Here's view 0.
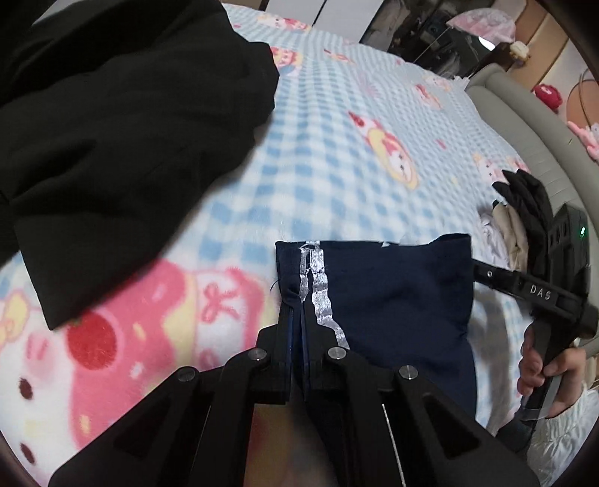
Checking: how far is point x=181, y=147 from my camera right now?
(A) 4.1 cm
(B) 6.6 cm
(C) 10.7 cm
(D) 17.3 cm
C
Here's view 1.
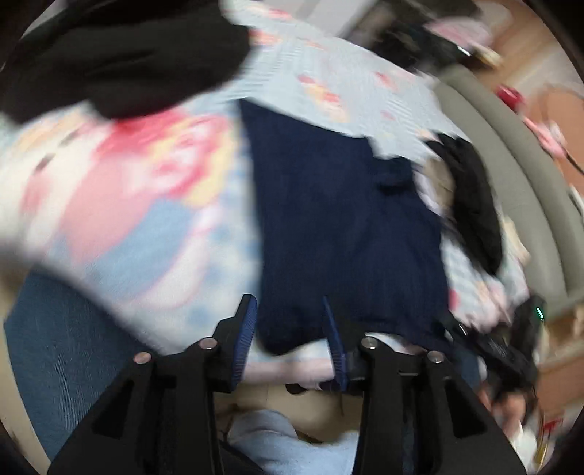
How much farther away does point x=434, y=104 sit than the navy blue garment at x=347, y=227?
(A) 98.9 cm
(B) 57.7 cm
B
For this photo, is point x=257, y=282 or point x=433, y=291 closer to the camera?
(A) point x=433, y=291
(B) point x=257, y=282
B
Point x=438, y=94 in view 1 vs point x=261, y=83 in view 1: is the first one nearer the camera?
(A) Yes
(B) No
B
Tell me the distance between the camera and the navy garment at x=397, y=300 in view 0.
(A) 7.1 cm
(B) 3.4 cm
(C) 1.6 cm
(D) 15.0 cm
D
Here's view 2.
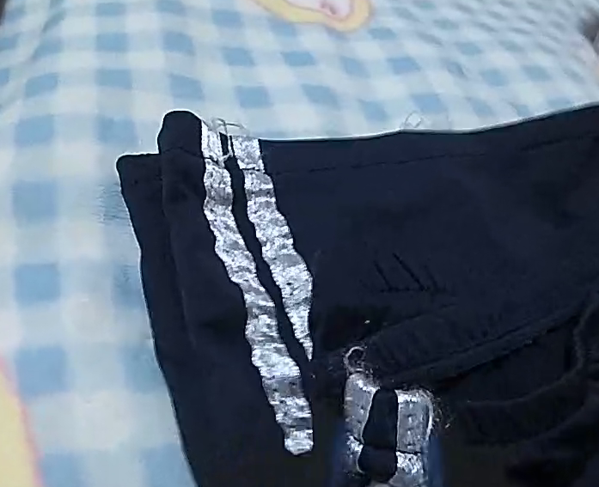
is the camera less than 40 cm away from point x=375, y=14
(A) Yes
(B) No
A
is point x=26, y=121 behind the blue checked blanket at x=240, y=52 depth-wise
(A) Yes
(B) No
B
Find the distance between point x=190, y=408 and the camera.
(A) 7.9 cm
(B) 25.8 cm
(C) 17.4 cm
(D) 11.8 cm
D
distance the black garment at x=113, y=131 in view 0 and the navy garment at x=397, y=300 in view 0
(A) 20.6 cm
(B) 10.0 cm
A
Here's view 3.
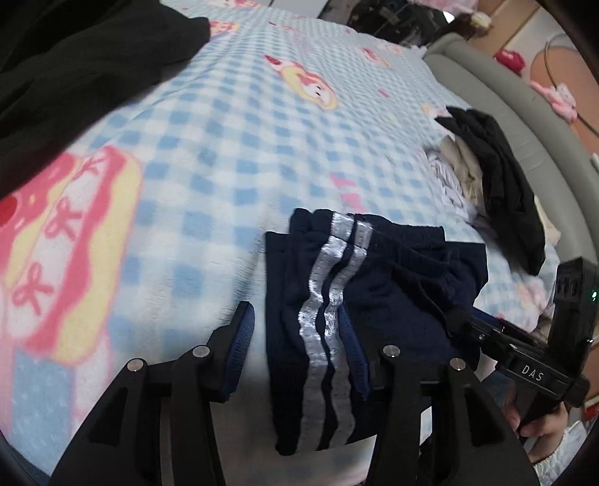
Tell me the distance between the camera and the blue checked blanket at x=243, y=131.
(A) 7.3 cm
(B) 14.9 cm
B
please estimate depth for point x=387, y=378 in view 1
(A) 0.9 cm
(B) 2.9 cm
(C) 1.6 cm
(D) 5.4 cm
D
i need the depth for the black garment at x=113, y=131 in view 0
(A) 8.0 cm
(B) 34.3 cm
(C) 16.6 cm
A
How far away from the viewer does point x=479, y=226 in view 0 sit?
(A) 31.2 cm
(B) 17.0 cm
A
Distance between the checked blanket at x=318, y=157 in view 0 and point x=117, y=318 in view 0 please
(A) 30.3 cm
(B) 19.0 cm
B
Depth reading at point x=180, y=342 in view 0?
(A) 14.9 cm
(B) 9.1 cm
B
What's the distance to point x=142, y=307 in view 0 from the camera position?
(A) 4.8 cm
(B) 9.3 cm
B
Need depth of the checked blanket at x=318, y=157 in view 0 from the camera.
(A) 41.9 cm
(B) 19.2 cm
B
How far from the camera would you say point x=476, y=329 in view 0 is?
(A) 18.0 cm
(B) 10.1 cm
A
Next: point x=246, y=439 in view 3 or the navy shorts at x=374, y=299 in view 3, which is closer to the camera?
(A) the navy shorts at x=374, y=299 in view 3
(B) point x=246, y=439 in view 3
B
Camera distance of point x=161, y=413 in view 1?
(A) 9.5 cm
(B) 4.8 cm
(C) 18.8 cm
B
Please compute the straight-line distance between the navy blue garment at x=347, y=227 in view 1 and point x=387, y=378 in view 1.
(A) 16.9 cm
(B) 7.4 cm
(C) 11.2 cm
A
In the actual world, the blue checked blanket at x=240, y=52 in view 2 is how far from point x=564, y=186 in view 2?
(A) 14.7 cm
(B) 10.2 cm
A
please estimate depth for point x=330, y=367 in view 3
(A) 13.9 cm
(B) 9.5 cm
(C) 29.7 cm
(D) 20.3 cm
B
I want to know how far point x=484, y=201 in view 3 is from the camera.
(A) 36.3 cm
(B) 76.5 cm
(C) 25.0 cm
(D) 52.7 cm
C
